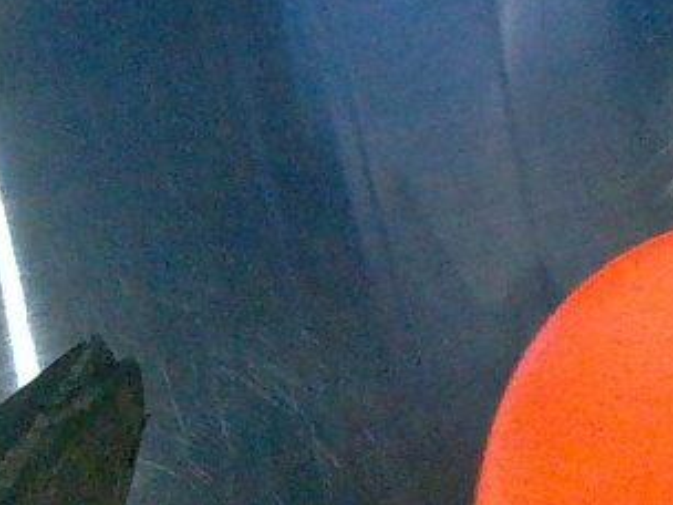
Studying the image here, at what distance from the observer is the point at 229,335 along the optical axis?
0.467 feet

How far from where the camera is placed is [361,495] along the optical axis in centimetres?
12.4

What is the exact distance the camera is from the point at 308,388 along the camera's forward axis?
0.135 m

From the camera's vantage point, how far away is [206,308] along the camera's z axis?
0.480 feet

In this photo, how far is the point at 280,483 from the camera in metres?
0.125

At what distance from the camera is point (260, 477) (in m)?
0.126

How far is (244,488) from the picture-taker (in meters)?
0.125

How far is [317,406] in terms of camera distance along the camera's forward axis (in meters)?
0.133

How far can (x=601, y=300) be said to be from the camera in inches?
2.88
